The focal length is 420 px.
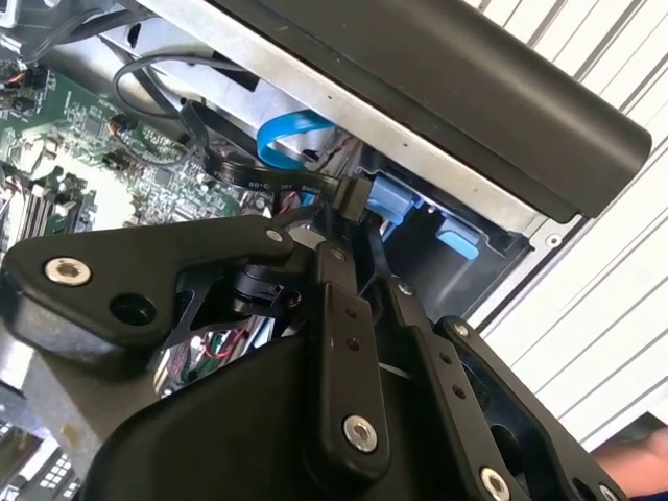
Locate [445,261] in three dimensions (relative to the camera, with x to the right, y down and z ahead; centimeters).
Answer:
(5.7, 0.7, 21.1)

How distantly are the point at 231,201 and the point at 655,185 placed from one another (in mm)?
305

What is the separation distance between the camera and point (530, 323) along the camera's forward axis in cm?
35.1

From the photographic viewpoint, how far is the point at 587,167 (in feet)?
0.43

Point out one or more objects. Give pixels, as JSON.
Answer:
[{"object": "flat black cable", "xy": [235, 168]}, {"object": "black wire connector", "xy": [354, 197]}]

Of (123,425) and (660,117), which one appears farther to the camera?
(660,117)

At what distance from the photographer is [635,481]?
0.54 m

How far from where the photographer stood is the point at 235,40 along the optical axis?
0.408ft

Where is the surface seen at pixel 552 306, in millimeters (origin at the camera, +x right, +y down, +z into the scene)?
(183, 48, 341)

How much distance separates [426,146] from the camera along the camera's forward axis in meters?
0.13

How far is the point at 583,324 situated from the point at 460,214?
260mm

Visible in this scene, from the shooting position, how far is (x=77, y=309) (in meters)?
0.06

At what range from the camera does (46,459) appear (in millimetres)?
343

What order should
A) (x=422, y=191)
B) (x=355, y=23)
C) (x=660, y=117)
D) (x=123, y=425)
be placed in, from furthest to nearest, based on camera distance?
(x=660, y=117) > (x=422, y=191) > (x=355, y=23) > (x=123, y=425)

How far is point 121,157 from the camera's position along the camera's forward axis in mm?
301

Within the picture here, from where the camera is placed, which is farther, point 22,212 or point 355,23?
point 22,212

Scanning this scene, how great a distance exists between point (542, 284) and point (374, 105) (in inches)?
10.61

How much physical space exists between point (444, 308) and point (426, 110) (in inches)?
3.90
